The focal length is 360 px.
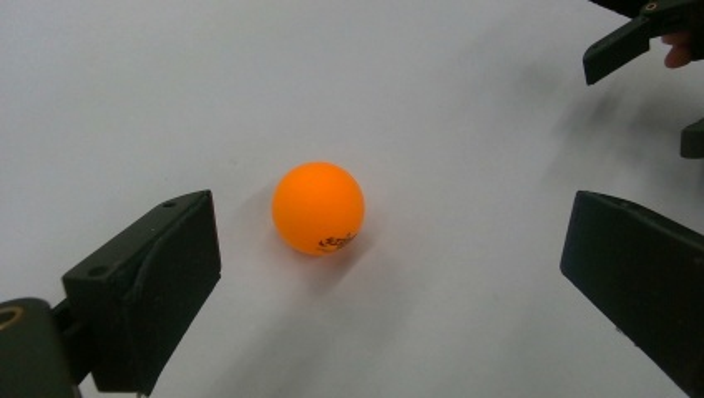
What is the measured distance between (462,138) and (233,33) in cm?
17.7

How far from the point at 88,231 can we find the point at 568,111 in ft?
1.006

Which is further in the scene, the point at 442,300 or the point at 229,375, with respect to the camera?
the point at 442,300

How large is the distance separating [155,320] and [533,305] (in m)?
0.163

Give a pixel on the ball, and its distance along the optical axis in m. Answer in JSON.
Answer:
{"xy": [319, 206], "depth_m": 0.143}

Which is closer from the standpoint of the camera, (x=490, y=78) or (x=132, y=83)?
(x=132, y=83)

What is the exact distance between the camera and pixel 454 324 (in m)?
0.159

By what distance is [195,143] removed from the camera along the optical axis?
19.6cm

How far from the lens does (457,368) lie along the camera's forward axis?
0.487 ft

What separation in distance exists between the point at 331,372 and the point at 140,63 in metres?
0.216

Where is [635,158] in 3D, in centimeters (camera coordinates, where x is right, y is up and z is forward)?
(19.4, 2.8, 24.5)

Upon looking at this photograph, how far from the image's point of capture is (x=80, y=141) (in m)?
0.186

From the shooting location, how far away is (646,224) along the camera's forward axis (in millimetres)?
74

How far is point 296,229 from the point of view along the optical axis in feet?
0.478

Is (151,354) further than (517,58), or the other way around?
(517,58)

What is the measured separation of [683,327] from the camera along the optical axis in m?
0.067

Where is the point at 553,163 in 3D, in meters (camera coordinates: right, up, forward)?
(0.130, 0.023, 0.231)

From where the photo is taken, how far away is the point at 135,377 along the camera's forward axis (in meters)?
0.063
